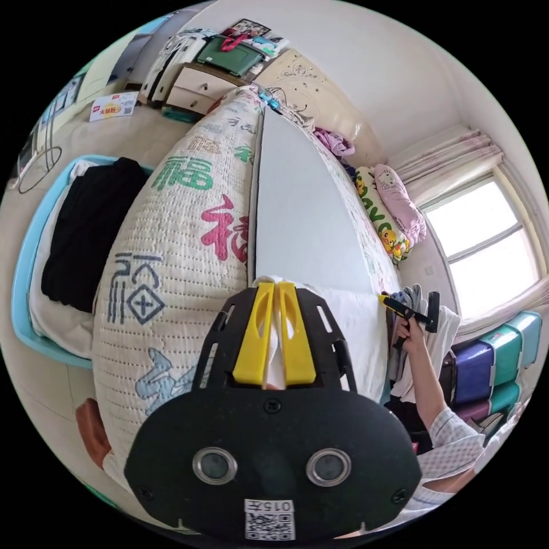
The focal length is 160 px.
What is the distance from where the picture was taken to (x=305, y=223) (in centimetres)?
32.9

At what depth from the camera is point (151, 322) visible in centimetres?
11.6

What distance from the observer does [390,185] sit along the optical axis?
3.683ft

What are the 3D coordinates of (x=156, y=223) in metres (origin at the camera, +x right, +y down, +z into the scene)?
(-0.136, -0.063, 0.147)

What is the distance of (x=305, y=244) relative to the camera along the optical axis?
0.30 m

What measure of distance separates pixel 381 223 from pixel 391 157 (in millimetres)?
1551

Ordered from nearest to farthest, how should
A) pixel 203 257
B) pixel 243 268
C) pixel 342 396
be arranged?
pixel 342 396, pixel 203 257, pixel 243 268

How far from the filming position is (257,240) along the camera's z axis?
21.8 cm

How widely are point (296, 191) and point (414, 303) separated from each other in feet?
1.89

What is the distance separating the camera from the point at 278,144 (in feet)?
1.42

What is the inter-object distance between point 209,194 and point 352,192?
124.2 cm

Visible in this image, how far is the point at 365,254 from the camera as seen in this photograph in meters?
0.62

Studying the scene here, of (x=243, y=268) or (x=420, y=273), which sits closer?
(x=243, y=268)

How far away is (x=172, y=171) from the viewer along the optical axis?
183mm

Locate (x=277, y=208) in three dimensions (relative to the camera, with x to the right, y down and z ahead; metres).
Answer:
(0.002, -0.131, 0.280)

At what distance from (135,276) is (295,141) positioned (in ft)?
2.81

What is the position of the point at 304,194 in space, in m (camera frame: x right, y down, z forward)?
(0.075, -0.223, 0.387)

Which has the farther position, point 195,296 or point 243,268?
point 243,268

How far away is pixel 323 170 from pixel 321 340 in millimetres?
875

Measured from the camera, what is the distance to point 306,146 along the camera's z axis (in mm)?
712

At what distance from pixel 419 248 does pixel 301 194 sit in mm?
1824

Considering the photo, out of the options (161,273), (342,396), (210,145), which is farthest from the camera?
(210,145)
